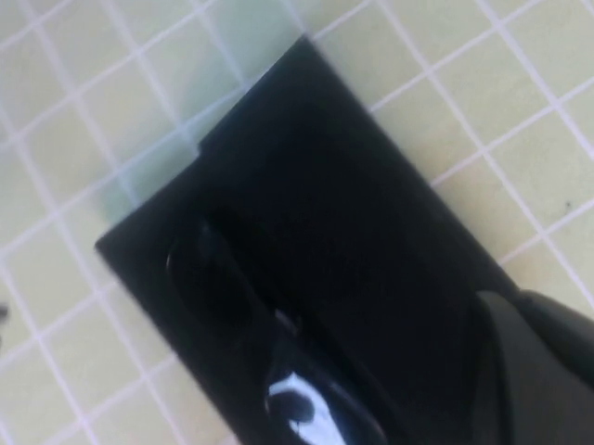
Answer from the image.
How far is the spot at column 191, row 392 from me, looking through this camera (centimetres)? 30.2
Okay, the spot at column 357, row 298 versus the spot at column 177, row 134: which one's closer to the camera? spot at column 357, row 298
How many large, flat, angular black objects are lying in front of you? One.
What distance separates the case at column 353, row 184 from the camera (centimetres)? 27.4
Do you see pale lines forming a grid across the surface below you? Yes, a grid of pale lines.
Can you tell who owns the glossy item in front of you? No, I can't tell who owns it from this photo.
